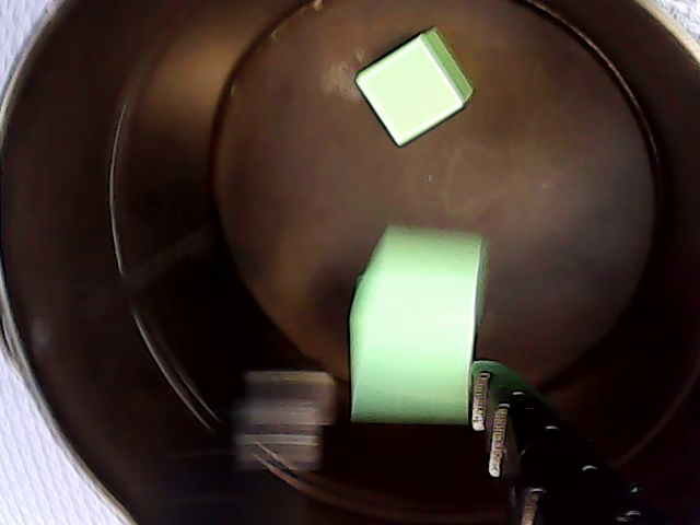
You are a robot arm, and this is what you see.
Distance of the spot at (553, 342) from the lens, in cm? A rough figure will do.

19

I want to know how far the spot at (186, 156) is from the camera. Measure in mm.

182

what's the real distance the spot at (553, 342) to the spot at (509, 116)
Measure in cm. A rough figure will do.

8

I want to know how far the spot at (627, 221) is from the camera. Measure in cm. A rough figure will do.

17

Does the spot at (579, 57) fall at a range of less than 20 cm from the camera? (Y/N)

Y

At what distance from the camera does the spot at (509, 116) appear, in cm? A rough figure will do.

17

